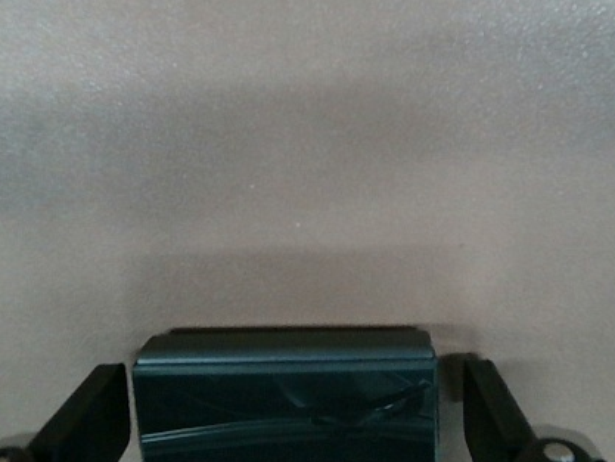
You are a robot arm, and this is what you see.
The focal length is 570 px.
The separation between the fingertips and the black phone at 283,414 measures 35 mm.
